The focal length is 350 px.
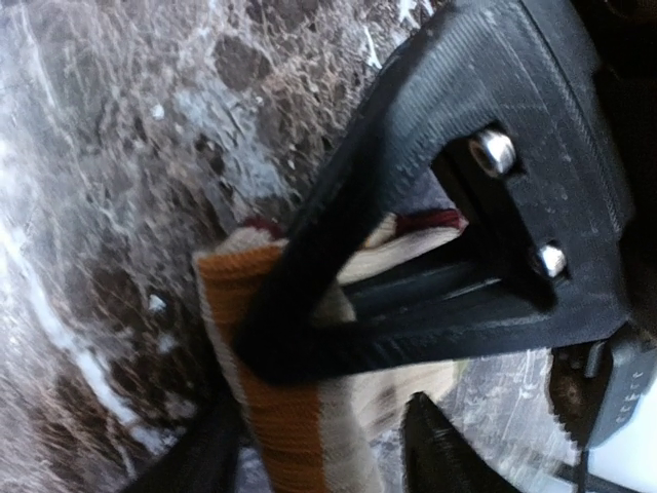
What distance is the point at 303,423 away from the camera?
73mm

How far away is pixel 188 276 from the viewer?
8.6 cm

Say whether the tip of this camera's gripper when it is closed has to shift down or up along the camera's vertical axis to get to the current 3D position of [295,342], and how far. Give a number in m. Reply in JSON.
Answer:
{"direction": "up", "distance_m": 0.033}

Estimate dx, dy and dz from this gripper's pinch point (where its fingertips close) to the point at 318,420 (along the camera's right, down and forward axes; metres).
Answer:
(0.000, -0.012, -0.020)

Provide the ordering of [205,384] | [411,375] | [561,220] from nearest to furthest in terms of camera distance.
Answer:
[561,220] → [205,384] → [411,375]

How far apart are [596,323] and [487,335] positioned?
2.3 centimetres

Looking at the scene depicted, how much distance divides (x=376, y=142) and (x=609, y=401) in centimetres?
10.1

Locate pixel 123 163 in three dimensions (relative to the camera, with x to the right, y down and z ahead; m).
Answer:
(-0.046, -0.020, 0.073)

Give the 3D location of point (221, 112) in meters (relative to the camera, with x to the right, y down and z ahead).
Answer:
(-0.026, -0.035, 0.085)

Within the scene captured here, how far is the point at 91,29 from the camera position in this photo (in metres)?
0.062

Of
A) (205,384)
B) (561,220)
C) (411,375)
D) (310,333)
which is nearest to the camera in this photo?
(561,220)

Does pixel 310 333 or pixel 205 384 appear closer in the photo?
pixel 310 333

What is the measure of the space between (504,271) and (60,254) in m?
0.100

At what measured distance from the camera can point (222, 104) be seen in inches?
3.34

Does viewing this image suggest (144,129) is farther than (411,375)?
No

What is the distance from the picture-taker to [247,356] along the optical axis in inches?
2.78

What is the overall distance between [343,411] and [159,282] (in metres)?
0.054

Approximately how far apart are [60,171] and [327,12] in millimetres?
93

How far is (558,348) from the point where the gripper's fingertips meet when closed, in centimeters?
8.1

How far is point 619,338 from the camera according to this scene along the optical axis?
0.230ft

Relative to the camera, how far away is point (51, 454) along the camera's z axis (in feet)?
0.213

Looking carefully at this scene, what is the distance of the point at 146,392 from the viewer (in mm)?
81

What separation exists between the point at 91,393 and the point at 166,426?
0.024 m

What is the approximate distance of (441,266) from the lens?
8.3cm

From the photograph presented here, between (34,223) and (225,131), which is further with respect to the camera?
(225,131)

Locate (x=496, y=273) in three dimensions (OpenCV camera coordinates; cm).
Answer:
(3.9, 0.6, 7.1)

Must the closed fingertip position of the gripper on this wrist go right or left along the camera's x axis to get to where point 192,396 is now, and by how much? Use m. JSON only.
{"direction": "left", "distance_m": 0.036}
